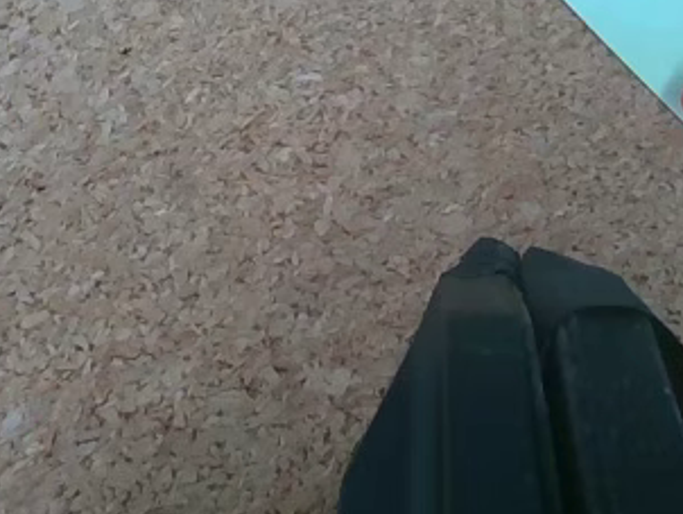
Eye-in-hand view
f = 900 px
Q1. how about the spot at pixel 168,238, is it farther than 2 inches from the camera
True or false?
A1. true

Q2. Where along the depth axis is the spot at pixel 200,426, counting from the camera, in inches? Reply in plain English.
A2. Estimated at 4.0 inches.

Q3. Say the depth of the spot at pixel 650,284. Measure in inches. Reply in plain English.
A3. The camera is 4.1 inches from the spot at pixel 650,284.

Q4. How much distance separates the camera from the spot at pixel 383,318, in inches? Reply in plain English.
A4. Depth: 4.1 inches.

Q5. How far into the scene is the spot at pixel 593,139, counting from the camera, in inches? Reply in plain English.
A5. I'd say 4.5 inches.

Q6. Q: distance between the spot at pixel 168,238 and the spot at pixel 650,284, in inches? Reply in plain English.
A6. I'd say 2.3 inches.

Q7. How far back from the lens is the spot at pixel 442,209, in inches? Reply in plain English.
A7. About 4.4 inches from the camera.

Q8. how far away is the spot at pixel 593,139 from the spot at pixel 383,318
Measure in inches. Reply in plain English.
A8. The distance is about 1.5 inches.

